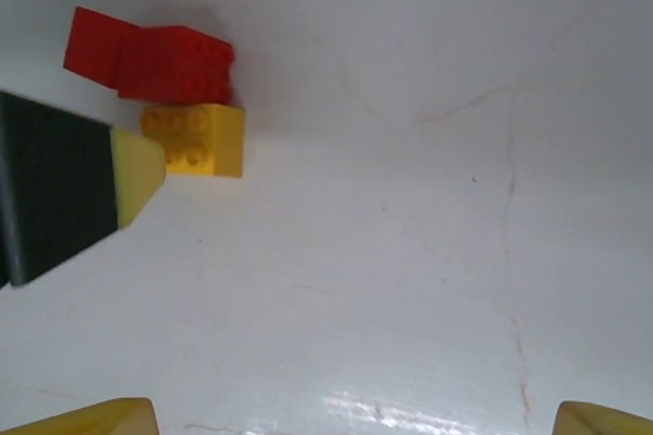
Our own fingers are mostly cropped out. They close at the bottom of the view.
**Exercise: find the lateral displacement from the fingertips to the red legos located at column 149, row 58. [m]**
0.090 metres left

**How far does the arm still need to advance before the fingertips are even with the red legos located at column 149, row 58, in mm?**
roughly 185 millimetres

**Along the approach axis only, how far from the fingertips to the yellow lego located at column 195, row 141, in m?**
roughly 0.171 metres

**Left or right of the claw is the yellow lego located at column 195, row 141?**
left

